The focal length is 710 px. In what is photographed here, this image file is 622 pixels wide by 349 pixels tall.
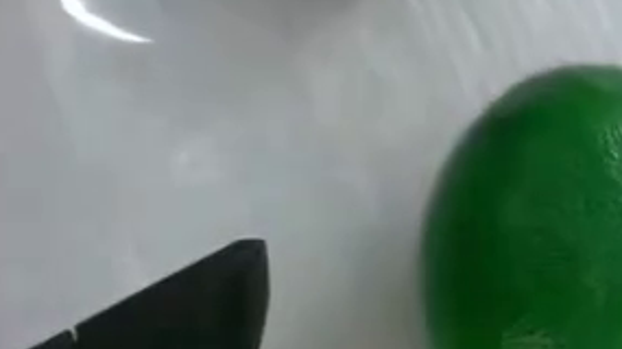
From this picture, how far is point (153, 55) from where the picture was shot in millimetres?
202

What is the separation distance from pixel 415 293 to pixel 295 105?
2.32 inches

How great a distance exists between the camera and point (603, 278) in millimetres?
119

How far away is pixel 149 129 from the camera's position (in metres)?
0.195

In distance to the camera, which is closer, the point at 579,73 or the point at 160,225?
the point at 579,73

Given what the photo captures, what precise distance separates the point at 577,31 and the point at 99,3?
134mm

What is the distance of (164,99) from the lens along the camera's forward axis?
0.648 ft

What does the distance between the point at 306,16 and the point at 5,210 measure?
0.293 ft

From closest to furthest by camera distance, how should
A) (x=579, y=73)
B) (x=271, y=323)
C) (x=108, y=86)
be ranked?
(x=579, y=73), (x=271, y=323), (x=108, y=86)

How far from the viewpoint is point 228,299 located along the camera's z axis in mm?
95

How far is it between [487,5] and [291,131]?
0.069 meters

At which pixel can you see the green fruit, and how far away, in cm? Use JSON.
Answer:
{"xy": [583, 254], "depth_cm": 11.9}

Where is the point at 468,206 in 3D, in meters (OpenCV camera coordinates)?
(0.029, 0.006, 0.131)

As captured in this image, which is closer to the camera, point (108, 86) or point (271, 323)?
point (271, 323)

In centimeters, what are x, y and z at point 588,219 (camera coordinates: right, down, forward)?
(4.8, 0.8, 12.0)

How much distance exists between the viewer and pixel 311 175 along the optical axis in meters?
0.189

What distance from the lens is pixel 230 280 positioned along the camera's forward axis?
9.6cm

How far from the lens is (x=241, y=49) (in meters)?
0.202
